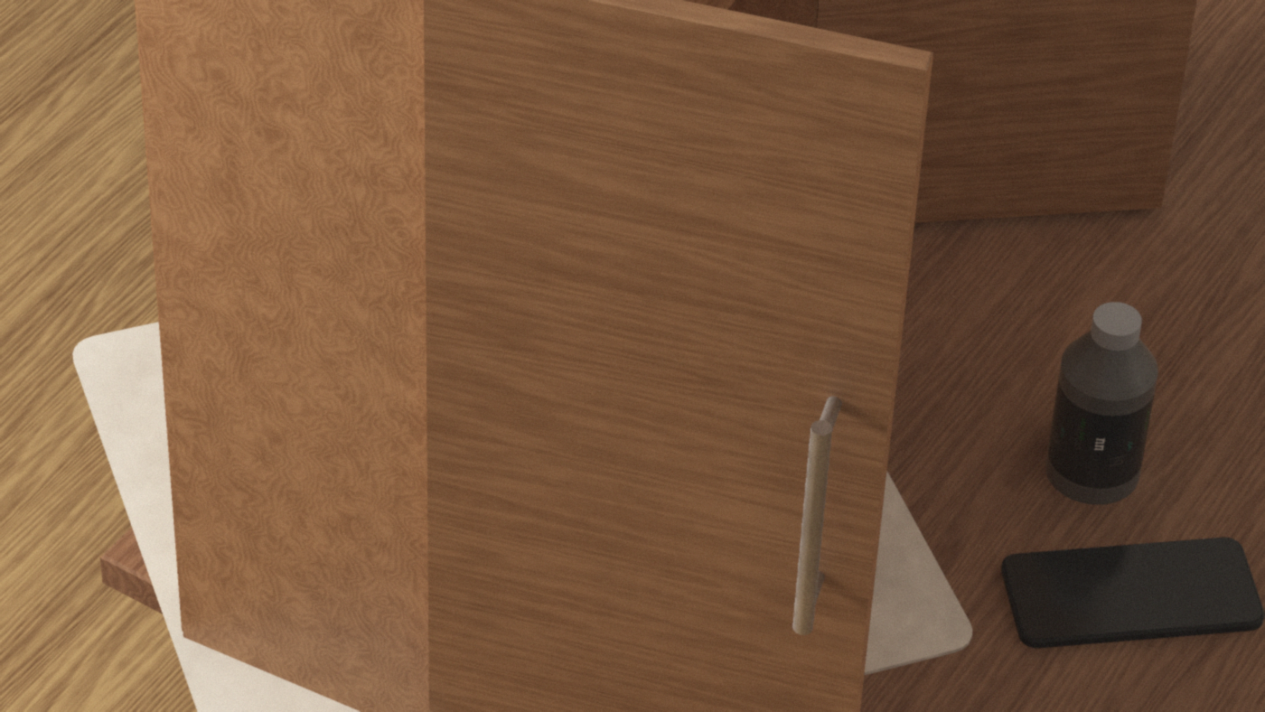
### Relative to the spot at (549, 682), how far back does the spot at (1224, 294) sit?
Approx. 1.3ft

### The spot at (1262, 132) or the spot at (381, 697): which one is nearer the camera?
The spot at (381, 697)

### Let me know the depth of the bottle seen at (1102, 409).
Approx. 7.9ft

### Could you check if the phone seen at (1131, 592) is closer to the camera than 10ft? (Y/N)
Y

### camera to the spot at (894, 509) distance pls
Approx. 8.1ft

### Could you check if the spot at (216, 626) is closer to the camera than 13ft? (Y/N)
Y

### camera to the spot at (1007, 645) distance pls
Approx. 7.9ft

